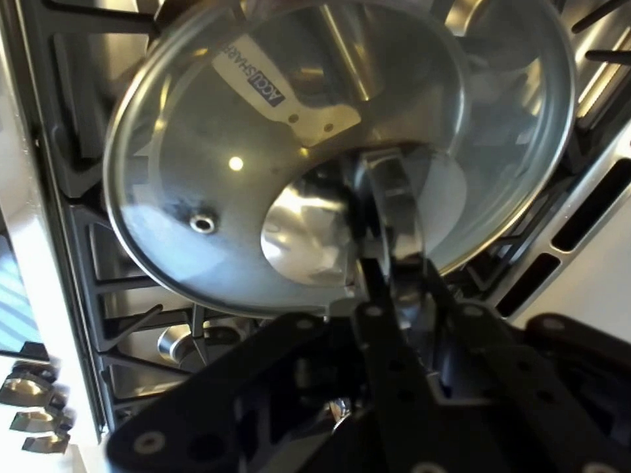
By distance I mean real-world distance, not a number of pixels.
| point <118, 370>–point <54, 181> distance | 29 cm. |
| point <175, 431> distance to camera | 9 cm. |
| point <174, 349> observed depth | 59 cm. |
